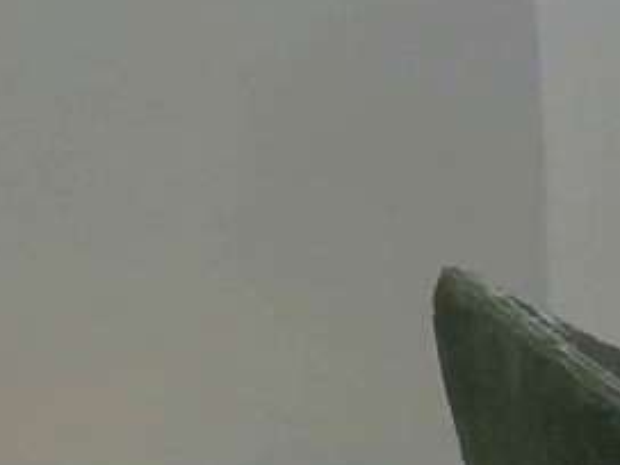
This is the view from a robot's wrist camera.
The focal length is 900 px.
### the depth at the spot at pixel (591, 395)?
Maybe 3.9 inches.

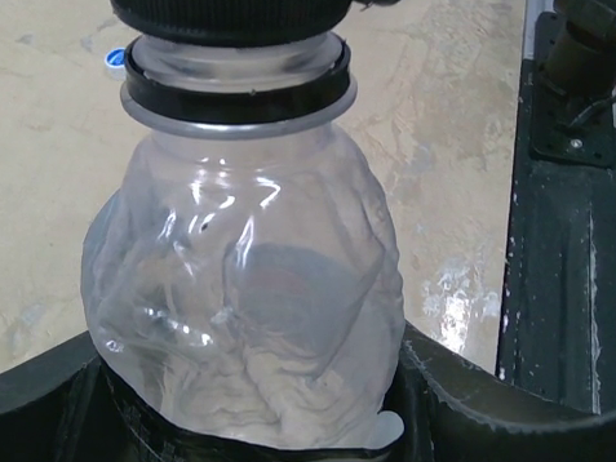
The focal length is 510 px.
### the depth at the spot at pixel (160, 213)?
Maybe 2.8 inches.

